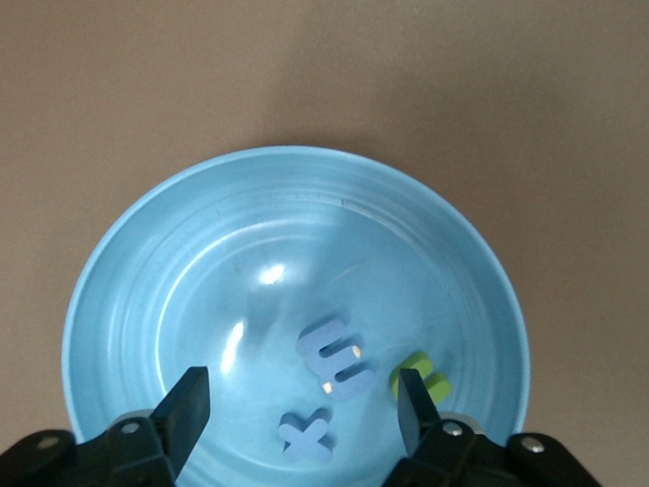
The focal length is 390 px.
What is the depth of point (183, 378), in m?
0.142
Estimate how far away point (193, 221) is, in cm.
17.4
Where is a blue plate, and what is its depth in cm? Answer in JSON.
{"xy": [260, 244], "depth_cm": 18.1}
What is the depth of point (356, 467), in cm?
19.6
